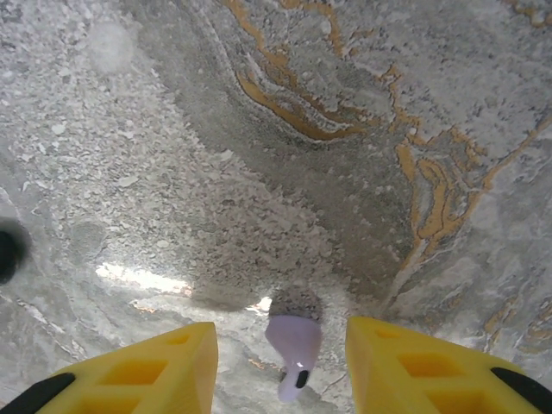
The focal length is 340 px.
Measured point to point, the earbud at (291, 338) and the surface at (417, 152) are 6.3 centimetres apart.
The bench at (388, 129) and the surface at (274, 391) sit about 9.0 centimetres from each other.
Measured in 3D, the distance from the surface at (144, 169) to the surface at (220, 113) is 2.7 centimetres.
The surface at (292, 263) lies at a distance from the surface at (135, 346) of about 4.5 centimetres.
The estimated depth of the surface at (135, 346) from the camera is 7.5 centimetres.
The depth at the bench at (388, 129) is 8.5 centimetres.
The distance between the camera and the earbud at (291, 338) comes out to 9.9 centimetres.
